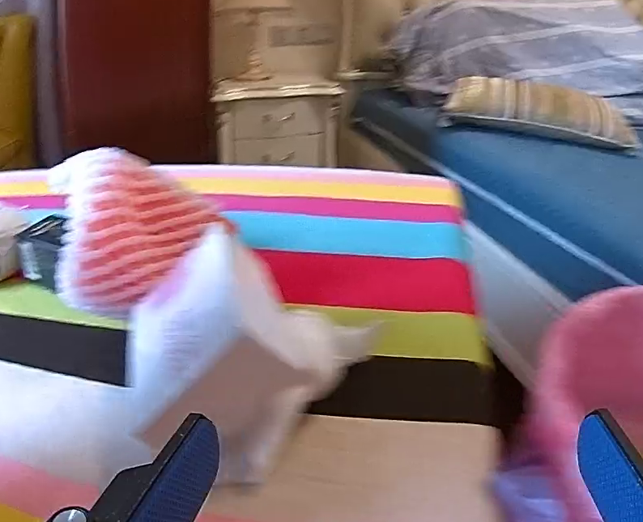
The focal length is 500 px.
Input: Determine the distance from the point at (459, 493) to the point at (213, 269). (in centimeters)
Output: 13.4 centimeters
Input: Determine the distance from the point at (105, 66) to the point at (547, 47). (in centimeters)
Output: 146.8 centimeters
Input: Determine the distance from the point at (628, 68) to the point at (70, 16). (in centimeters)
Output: 182.5 centimeters
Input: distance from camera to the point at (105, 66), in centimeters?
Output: 77.3 centimeters
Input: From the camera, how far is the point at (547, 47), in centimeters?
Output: 154.6 centimeters
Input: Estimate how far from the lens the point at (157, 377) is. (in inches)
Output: 7.2 inches
